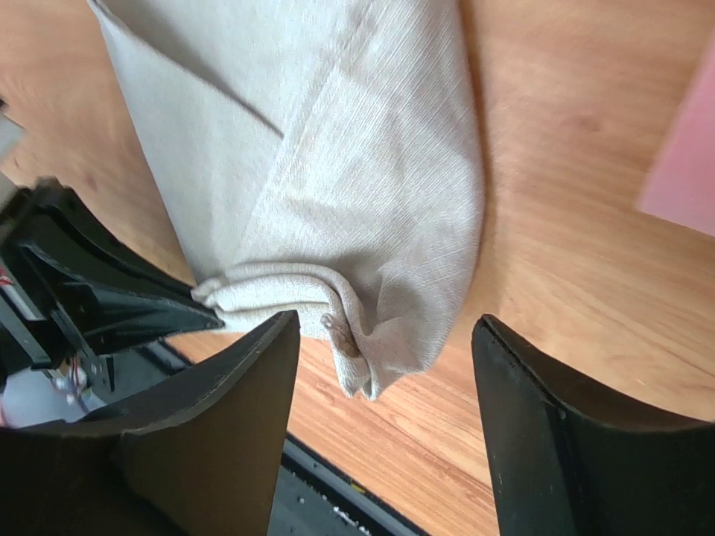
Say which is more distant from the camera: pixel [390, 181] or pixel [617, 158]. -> pixel [390, 181]
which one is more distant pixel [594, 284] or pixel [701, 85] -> pixel [594, 284]
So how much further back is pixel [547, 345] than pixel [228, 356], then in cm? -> 9.8
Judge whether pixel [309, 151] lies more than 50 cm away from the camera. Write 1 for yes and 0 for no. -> 0
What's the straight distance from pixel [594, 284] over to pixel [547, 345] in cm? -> 3.6
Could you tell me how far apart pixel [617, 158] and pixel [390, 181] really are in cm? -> 9.4
